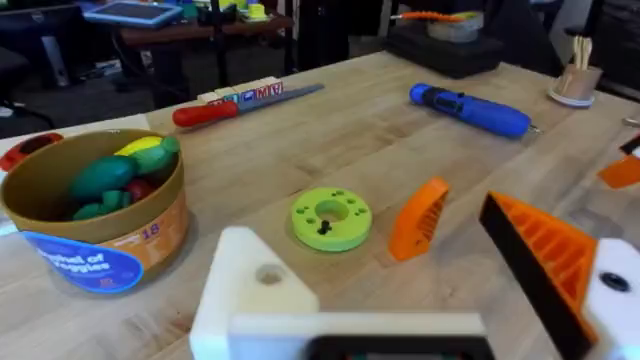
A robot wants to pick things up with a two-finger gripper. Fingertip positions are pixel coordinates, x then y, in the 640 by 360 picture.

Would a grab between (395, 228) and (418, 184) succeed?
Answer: No

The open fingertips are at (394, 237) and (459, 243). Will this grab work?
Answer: No

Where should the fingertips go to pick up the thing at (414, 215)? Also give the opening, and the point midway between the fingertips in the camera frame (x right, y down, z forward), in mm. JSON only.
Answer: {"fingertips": [[399, 193], [438, 231]], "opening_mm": 59, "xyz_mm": [97, 27, 351]}

